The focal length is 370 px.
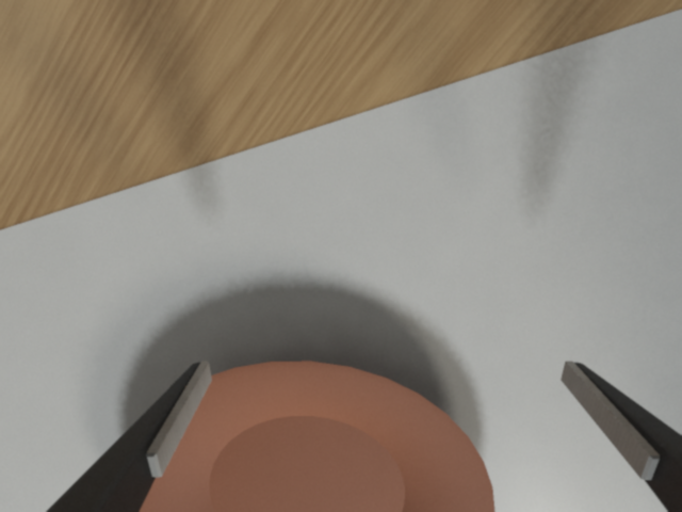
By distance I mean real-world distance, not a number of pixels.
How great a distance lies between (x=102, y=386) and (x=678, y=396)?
0.738 ft

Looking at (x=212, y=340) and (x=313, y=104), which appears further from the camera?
(x=212, y=340)

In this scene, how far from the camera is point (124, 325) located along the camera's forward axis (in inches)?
5.41

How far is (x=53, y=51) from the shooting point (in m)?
0.110

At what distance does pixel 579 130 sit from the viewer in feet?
0.372

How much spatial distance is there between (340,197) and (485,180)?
4.7 cm

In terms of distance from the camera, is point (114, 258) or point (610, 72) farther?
point (114, 258)

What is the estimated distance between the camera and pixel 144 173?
0.120 meters

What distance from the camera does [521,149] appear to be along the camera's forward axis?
115mm

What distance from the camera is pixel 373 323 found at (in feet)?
0.443

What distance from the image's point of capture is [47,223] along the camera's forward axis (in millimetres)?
126

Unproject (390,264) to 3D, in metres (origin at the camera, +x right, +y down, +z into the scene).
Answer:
(0.017, 0.003, 0.128)

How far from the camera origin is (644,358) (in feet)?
0.450

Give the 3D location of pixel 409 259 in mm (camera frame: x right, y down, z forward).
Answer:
(24, 1, 127)

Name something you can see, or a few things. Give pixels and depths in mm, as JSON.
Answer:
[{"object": "plate", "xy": [320, 447], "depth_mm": 148}]

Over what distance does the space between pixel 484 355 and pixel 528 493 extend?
2.87 inches

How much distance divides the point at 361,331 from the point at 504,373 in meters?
0.058
